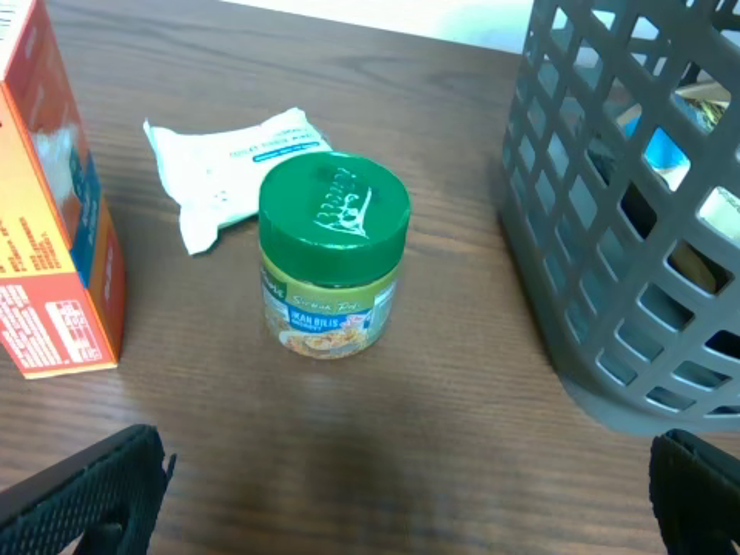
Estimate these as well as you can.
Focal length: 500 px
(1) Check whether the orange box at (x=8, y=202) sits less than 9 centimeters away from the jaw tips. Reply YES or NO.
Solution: NO.
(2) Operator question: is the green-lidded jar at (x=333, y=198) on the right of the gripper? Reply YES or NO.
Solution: NO.
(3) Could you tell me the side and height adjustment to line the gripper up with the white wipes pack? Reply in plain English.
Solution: 11.2 centimeters to the left and 0.3 centimeters up, roughly.
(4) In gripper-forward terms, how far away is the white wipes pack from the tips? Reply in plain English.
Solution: About 21.6 centimeters, forward only.
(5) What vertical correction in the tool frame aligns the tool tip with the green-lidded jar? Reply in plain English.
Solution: 0.9 centimeters up.
